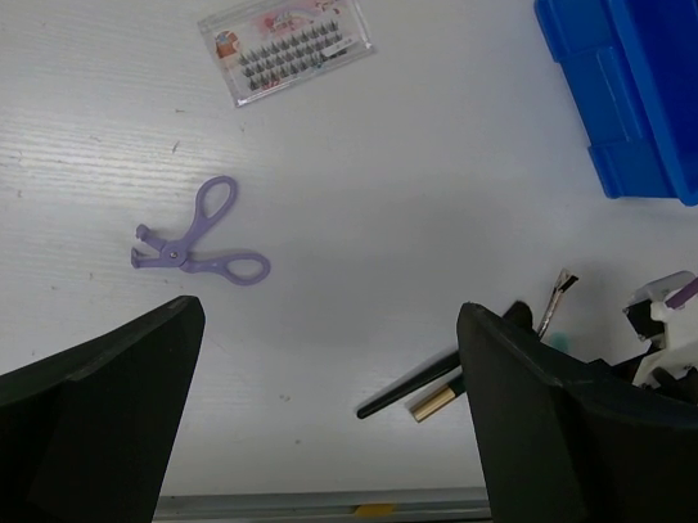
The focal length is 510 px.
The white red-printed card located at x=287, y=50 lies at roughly 37 centimeters from the camera.
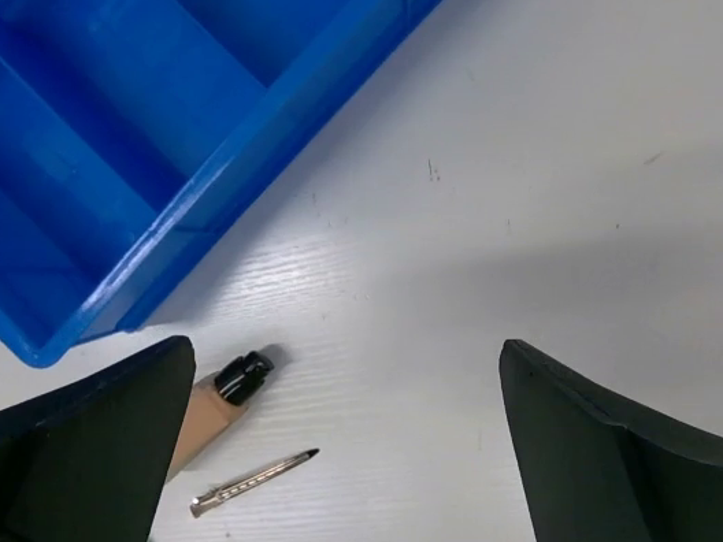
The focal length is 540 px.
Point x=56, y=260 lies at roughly 32 centimeters from the camera.
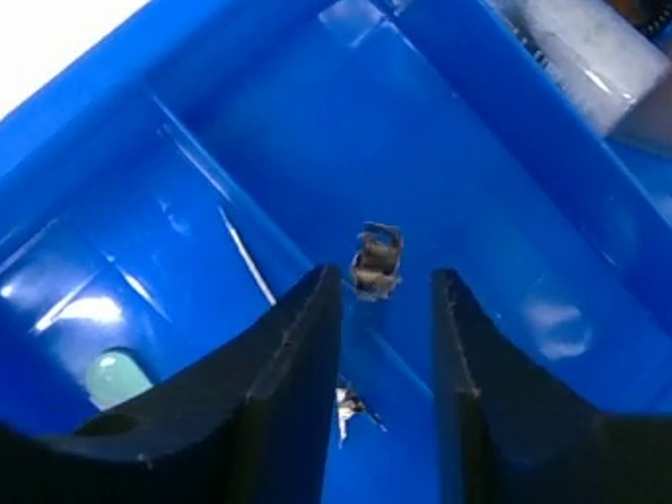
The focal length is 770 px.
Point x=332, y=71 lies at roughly 25 centimeters from the camera.
